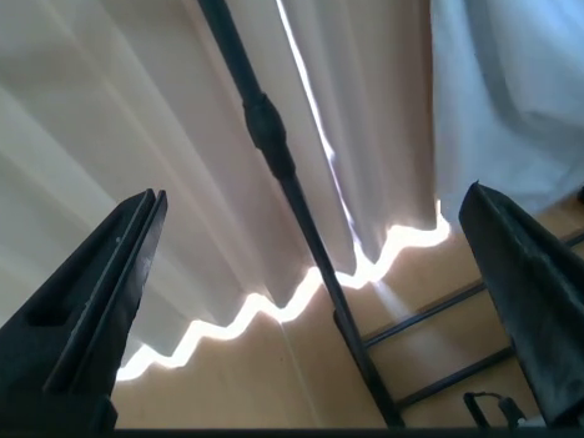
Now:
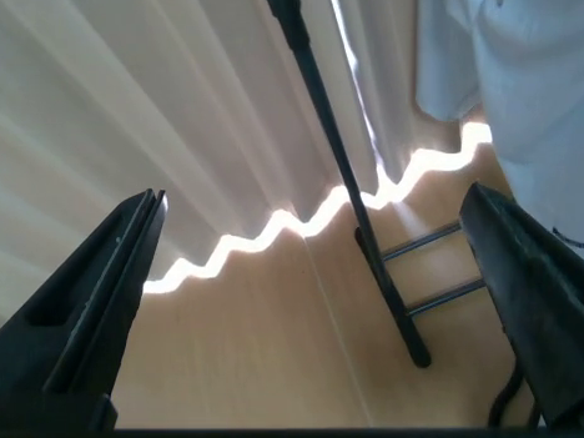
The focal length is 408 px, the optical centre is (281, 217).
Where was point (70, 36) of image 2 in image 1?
[23, 137]
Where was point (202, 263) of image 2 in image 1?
[169, 353]
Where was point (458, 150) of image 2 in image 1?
[434, 227]
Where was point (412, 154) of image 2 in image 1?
[388, 230]
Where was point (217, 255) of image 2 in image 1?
[186, 342]
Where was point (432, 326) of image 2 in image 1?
[419, 418]
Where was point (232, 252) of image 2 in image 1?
[203, 339]
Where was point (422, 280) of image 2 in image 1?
[406, 366]
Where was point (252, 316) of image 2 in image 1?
[225, 410]
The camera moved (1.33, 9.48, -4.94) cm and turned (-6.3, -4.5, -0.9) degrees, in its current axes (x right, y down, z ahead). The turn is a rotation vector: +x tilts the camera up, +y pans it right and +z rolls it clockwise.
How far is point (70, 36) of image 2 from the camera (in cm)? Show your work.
Same point in image 1: (23, 137)
Lens distortion: small
Without the rotation = (23, 137) rotated by (6.3, 4.5, 0.9) degrees = (61, 90)
Shift in y = 90 - 36 = 54 px
Pixels from centre = 90 - 217 = -127 px
Depth = (focal length · move down - pixels from centre · move ahead) / shift = (408 · 9.48 - (-127) · (-4.94)) / 54 = (3867.84 - 627.38) / 54 = 3240.46 / 54 = 60.0 cm
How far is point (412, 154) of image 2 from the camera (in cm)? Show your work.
Same point in image 1: (388, 230)
Lens distortion: small
Without the rotation = (388, 230) rotated by (6.3, 4.5, 0.9) degrees = (423, 187)
Shift in y = 187 - 154 = 33 px
Pixels from centre = 187 - 217 = -30 px
Depth = (focal length · move down - pixels from centre · move ahead) / shift = (408 · 9.48 - (-30) · (-4.94)) / 33 = (3867.84 - 148.2) / 33 = 3719.64 / 33 = 112.7 cm
